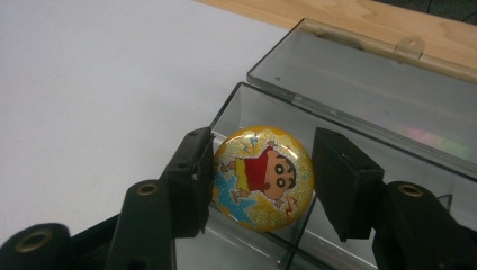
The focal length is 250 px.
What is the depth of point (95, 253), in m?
0.061
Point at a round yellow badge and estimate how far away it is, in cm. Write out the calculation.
Position in the image: (261, 178)
Opposite edges: (263, 126), (263, 231)
Size in the image = 231 - 126 = 105 px
Actual size ≈ 3.7 cm
Depth = focal length · actual size / size in the image = 250 · 3.7 / 105 = 8.8 cm
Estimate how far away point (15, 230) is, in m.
0.149
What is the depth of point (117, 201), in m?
0.154
